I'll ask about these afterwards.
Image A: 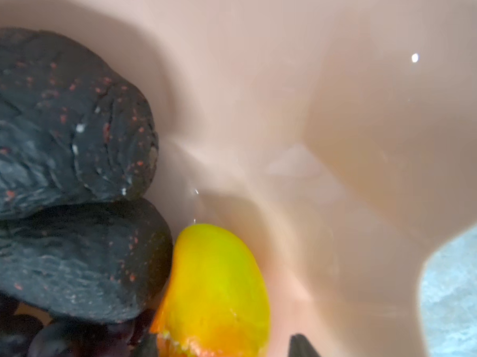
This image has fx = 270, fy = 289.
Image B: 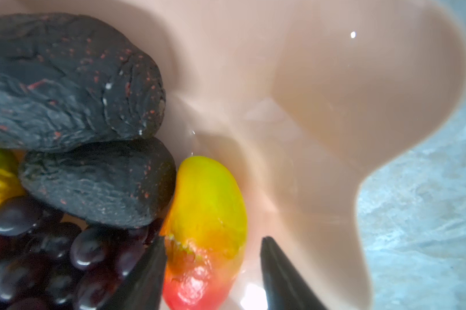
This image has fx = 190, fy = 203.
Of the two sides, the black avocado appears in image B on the left.
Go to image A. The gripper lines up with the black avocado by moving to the left.
